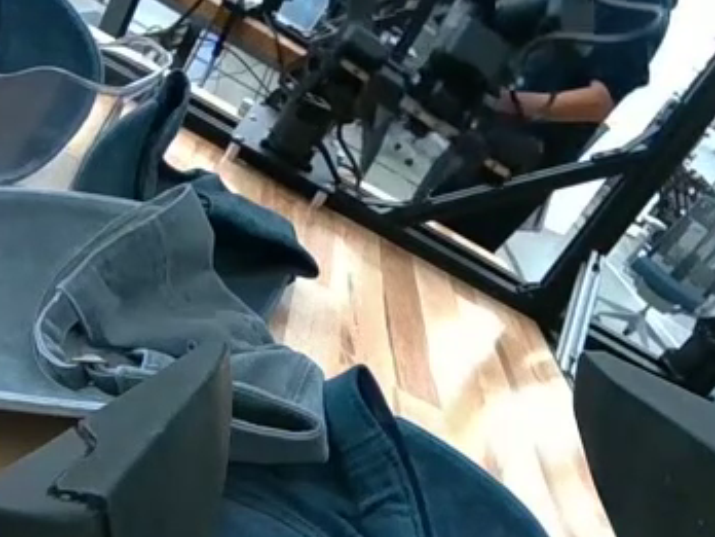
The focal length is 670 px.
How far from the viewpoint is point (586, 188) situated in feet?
2.633

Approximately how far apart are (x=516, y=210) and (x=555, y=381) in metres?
0.238

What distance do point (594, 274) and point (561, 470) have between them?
13.22 inches

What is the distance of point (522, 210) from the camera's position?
0.833 metres

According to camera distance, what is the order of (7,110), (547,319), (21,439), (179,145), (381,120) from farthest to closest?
1. (547,319)
2. (179,145)
3. (381,120)
4. (7,110)
5. (21,439)

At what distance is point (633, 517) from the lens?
8.9cm

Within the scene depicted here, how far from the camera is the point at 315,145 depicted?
2.454ft

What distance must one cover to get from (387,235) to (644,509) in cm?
69.3

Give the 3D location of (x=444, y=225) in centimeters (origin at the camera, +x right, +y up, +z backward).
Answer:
(11.0, 5.4, -83.9)

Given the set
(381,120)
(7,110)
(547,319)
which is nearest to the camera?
(7,110)

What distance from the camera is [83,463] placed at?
2.59 inches

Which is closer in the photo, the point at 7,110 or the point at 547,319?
the point at 7,110

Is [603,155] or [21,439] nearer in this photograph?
[21,439]

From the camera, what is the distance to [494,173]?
0.584m

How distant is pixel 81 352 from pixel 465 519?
0.214 meters

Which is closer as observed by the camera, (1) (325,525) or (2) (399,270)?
(1) (325,525)

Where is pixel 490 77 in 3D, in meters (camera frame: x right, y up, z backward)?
(0.106, 0.153, -0.531)

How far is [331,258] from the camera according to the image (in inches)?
25.23

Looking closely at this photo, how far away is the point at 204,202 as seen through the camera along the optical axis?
1.477ft

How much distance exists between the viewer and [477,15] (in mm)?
568

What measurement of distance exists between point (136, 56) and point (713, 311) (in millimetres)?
818

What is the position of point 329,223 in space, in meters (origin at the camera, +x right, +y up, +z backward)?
(-0.030, 0.049, -0.720)

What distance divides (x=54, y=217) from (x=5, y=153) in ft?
0.274
